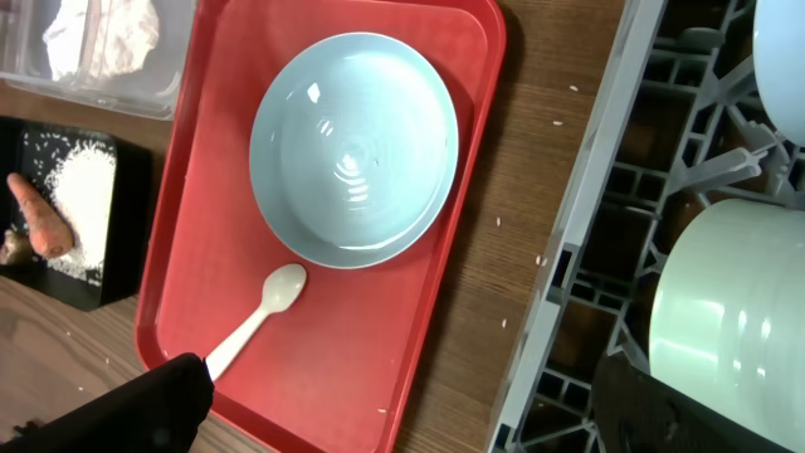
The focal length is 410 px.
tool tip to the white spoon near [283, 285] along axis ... 232 millimetres
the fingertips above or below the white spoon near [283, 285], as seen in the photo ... below
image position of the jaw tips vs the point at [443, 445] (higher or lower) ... higher
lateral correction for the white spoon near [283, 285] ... left
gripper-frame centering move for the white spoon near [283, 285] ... left: 103 millimetres / down: 125 millimetres
